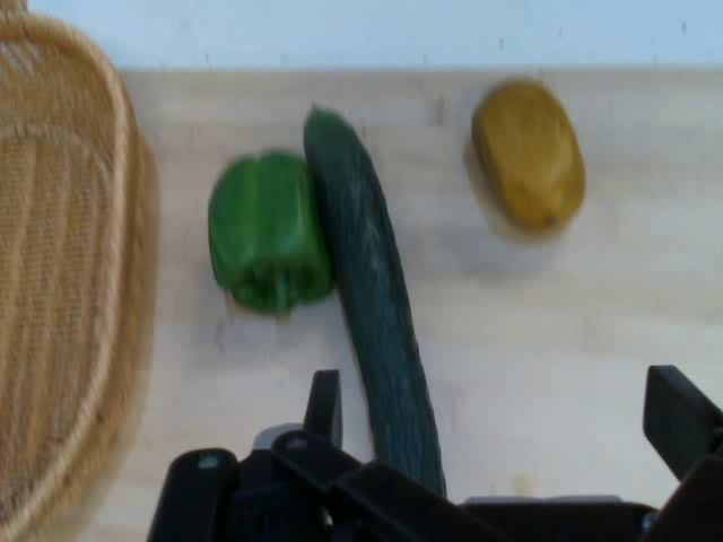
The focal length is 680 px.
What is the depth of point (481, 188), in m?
0.432
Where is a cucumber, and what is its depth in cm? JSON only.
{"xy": [350, 197], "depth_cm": 39.5}
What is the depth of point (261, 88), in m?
0.490
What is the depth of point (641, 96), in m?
0.434
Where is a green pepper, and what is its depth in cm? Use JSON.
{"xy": [269, 256], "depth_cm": 37.1}
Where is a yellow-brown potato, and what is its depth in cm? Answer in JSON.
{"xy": [523, 134], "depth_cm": 37.3}
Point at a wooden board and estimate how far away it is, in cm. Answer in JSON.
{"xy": [543, 333], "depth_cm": 39.3}
